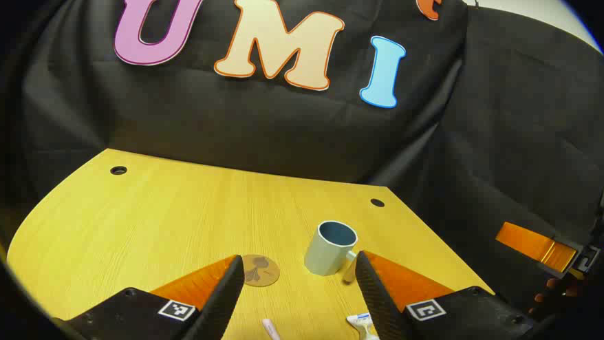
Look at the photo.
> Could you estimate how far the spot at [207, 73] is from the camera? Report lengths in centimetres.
49.1 centimetres.
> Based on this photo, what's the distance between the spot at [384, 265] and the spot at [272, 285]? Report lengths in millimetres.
That's roughly 289 millimetres.
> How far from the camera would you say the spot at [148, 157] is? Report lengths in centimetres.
It's roughly 57.7 centimetres from the lens.
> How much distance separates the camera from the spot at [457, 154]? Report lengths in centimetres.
I'd say 62.6 centimetres.
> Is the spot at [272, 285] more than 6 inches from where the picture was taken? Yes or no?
yes
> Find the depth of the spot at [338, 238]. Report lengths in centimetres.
I'd estimate 39.9 centimetres.
